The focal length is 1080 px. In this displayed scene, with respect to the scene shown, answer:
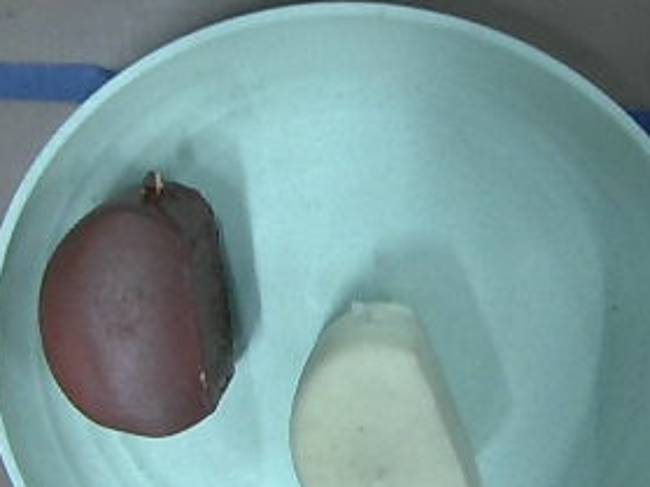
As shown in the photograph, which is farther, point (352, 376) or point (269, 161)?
point (269, 161)

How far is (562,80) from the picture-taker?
25.7 cm

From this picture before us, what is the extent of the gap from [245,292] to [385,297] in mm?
39

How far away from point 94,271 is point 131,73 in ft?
0.162

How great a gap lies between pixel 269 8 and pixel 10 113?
3.05 inches

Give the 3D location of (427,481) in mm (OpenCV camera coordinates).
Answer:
(26, 61, 278)

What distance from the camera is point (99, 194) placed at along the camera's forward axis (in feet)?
0.981

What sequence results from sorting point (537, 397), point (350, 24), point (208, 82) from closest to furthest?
point (350, 24) < point (208, 82) < point (537, 397)

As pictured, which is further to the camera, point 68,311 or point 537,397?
point 537,397

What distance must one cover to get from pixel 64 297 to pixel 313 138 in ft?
0.249

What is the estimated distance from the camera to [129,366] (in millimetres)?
277

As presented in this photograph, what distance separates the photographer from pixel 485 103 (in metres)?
0.281

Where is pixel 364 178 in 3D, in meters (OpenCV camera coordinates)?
(0.011, -0.018, 0.295)

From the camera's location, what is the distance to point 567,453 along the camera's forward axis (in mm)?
310

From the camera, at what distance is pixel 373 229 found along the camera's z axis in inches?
11.77

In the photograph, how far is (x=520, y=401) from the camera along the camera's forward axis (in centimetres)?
30.8

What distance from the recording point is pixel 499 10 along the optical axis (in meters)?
0.279

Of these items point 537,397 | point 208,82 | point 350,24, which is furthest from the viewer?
point 537,397

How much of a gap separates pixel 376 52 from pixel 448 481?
0.367 ft

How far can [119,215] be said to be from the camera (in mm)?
272

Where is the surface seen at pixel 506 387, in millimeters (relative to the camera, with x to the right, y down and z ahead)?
(52, 42, 308)
